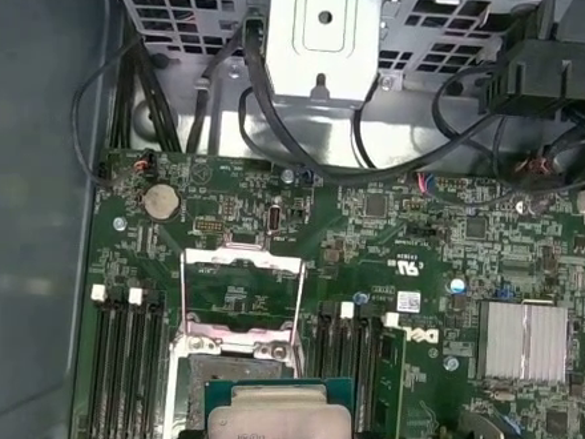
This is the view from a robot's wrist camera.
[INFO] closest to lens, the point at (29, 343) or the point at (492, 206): The point at (29, 343)
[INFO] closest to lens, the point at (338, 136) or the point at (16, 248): The point at (16, 248)
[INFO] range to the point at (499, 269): 30.9cm
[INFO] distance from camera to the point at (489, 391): 29.9cm
